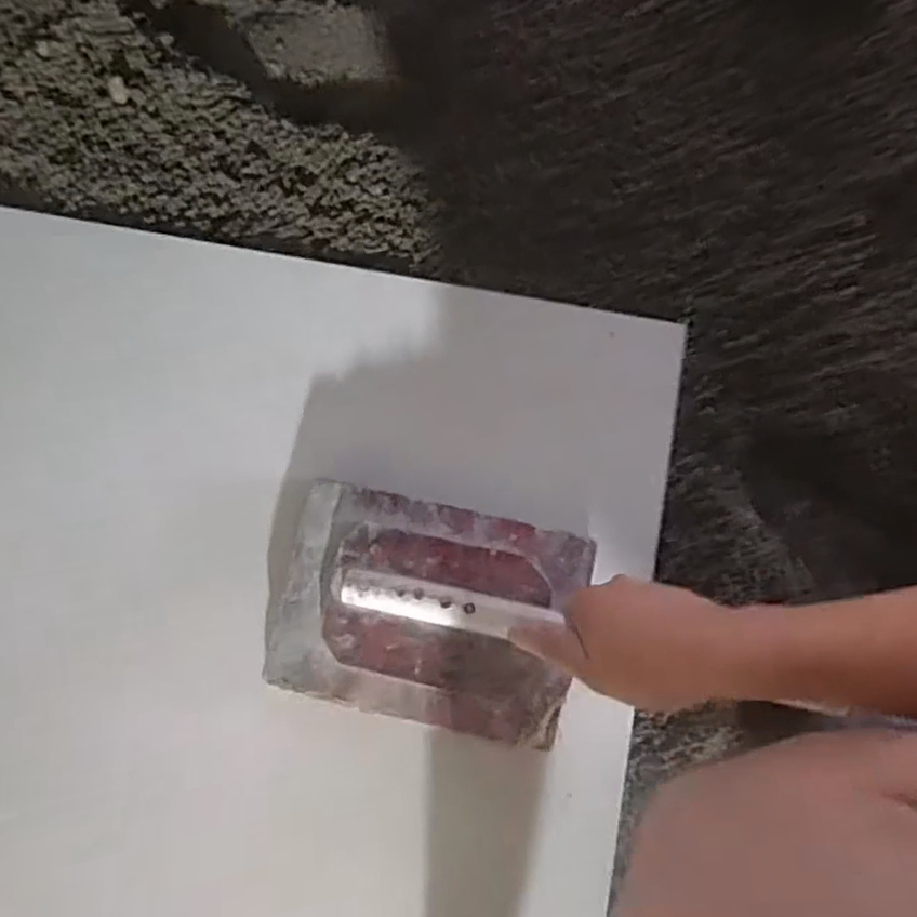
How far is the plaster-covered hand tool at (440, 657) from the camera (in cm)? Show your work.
Edge pixels: (266, 614), (569, 682)
True size across the line of sight: about 21.9 cm
Apparent size = sqrt((569 - 266)^2 + (682 - 614)^2) = 311 px
Focal length: about 720 px
Distance = focal length * true size / apparent size = 720 * 21.9 / 311 = 50.7 cm
